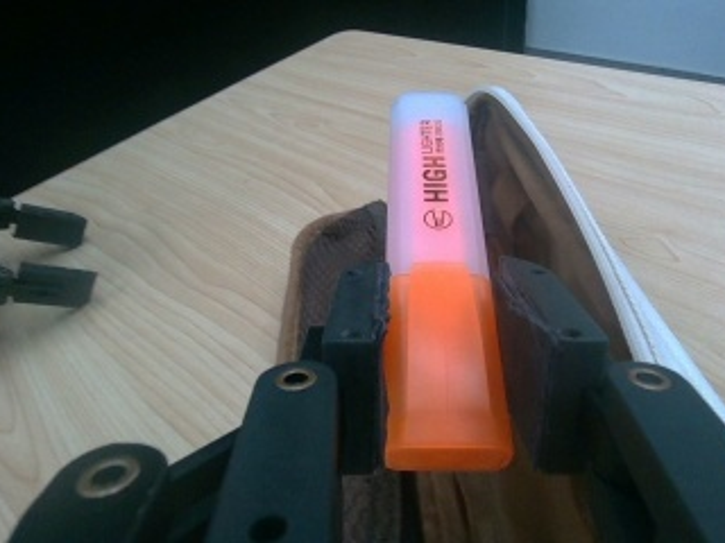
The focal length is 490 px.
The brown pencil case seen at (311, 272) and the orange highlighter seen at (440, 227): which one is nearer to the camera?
The orange highlighter.

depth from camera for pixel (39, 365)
29.2 centimetres.

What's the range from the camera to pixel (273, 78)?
55.5 centimetres.

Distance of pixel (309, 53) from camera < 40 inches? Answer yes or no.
Yes.

